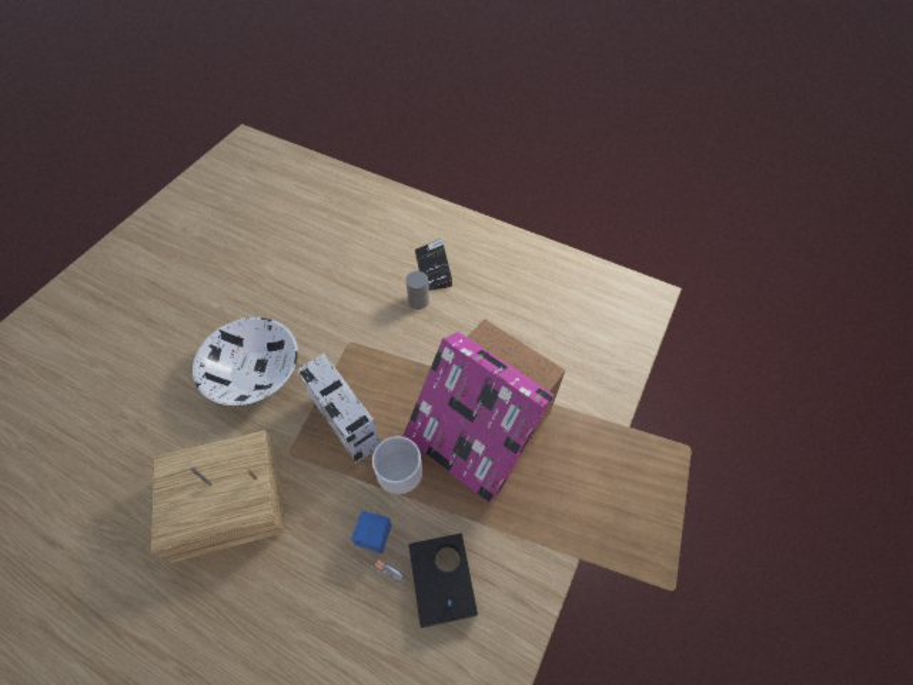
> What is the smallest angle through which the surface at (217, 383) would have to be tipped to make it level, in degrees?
41°.
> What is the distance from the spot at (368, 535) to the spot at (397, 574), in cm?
6 cm.
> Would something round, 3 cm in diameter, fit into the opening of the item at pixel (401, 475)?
Yes.
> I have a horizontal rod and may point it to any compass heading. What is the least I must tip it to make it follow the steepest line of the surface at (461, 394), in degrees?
57°.
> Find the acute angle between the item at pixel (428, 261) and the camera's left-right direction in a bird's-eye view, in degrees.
79°.
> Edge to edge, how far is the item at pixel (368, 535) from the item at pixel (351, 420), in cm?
8 cm.
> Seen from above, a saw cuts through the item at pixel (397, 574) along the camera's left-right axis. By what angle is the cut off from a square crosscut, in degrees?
61°.
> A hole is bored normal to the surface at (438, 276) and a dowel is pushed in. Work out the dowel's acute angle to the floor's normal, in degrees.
20°.
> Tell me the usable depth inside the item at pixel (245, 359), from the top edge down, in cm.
4 cm.
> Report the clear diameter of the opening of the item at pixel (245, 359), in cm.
15 cm.
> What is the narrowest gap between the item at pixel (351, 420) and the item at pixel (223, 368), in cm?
3 cm.
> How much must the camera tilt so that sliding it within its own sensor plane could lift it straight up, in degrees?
57°.
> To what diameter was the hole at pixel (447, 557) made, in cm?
3 cm.
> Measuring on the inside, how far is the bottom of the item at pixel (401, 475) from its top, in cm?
5 cm.
